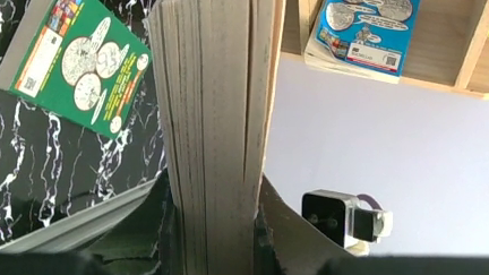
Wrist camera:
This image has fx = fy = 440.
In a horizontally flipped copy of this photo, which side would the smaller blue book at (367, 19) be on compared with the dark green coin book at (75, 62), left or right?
left
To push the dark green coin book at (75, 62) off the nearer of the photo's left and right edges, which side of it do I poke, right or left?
right
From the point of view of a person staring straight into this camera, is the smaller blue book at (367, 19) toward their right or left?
left
